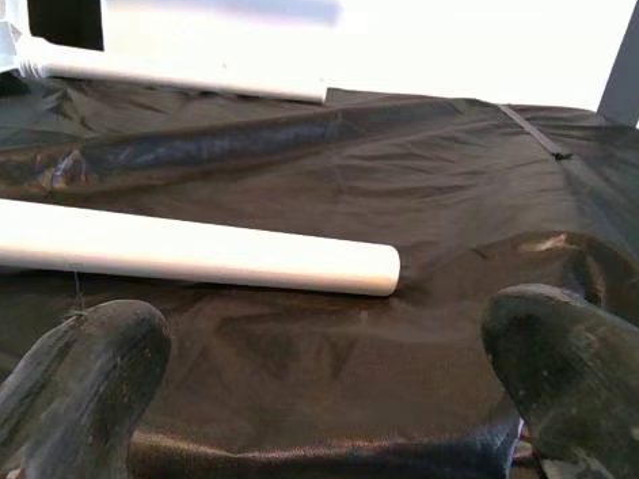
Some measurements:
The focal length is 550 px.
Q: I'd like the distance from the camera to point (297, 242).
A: 26.3 cm
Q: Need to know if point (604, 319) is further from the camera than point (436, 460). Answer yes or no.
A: no
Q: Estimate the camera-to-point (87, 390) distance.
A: 6.6 cm
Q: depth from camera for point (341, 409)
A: 19.0 cm
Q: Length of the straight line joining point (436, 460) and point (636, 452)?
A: 12.0 cm
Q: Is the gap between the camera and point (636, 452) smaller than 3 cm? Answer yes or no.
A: no
